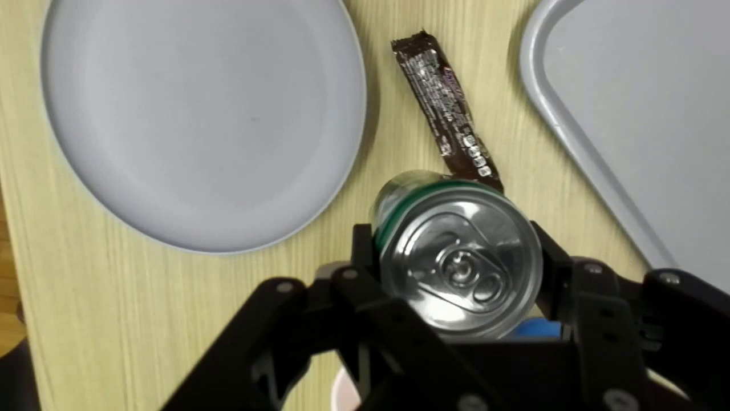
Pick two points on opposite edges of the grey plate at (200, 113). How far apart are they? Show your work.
Actual size ≈ 26.4 cm
Edge pixels: (52, 127), (364, 127)
Size in the image = 364 − 52 = 312 px
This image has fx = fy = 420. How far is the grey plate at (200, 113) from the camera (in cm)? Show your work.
Distance from the camera = focal length × actual size / size in the image = 420 × 26.4 / 312 = 35.5 cm
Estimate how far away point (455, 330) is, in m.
0.14
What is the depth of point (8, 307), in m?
1.43
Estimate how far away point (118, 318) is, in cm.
38.6
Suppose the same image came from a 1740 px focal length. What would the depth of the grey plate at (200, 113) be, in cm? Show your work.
Distance from the camera = focal length × actual size / size in the image = 1740 × 26.4 / 312 = 147.2 cm
